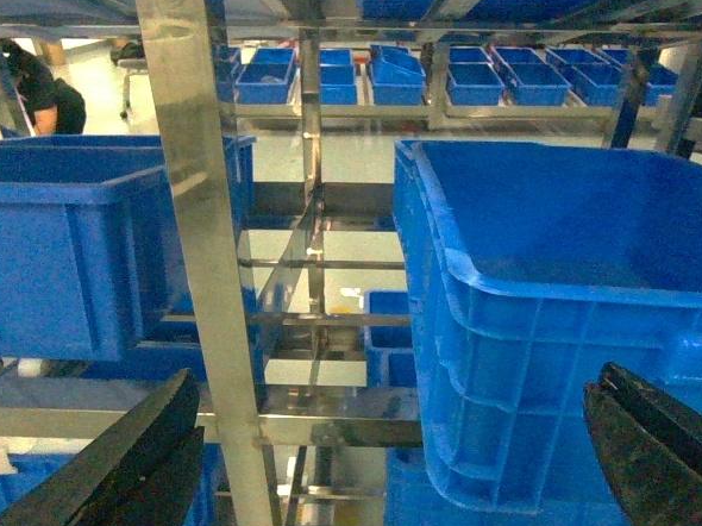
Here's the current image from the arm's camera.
Q1. Between point x=681, y=445 and point x=516, y=333, which is further from where the shot was taken?
A1. point x=516, y=333

Q2. What distance is point x=457, y=395 from the camera at? Use centimetres.
A2. around 28.6cm

Q3. Which is closer: point x=146, y=310, point x=64, y=481?
A3. point x=64, y=481

Q4. Can you tell how far point x=173, y=67 is from the camera? Use centimetres.
A4. around 27.1cm

Q5. What's the depth to point x=224, y=233? Use centimetres.
A5. around 32.1cm

Q6. Length of the straight line joining point x=173, y=67 and point x=516, y=333? Use centimetres.
A6. around 23.7cm

